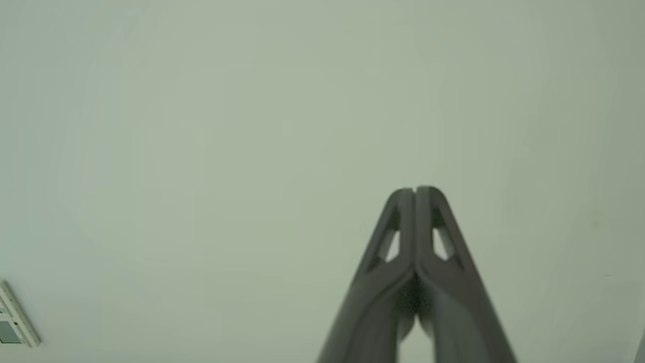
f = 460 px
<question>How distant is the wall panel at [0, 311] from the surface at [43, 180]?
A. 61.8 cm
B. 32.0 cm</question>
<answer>B</answer>
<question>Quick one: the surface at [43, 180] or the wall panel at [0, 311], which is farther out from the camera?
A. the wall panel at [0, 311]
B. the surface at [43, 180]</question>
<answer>A</answer>
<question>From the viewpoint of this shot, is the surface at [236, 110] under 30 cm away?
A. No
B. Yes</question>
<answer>A</answer>
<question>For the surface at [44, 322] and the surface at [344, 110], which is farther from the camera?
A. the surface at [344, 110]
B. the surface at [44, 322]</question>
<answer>B</answer>
